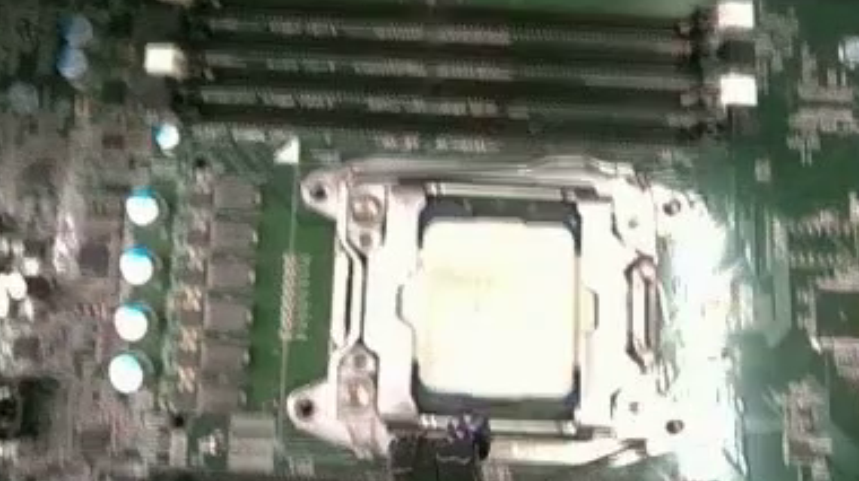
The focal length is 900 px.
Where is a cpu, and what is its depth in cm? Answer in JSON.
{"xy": [498, 308], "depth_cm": 22.8}
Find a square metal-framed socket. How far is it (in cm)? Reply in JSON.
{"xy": [346, 308], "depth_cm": 23.3}
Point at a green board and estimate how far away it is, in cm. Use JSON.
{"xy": [835, 294], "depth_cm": 23.9}
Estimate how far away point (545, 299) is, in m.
0.23
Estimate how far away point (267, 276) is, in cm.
23.6
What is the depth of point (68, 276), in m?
0.23
